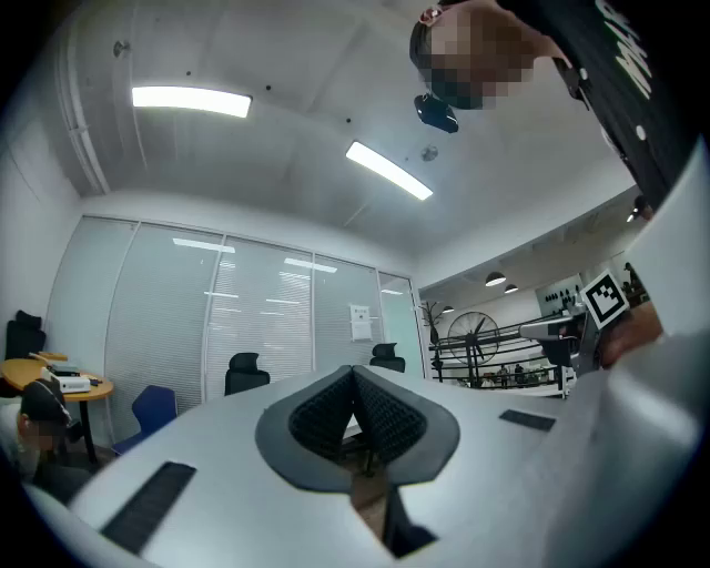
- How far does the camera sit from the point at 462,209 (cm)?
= 274.3
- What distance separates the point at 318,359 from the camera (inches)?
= 68.0
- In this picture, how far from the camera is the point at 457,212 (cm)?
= 281.9
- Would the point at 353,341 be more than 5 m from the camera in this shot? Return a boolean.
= false
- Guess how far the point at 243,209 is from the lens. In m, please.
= 1.749
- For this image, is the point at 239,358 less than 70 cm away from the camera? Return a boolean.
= false
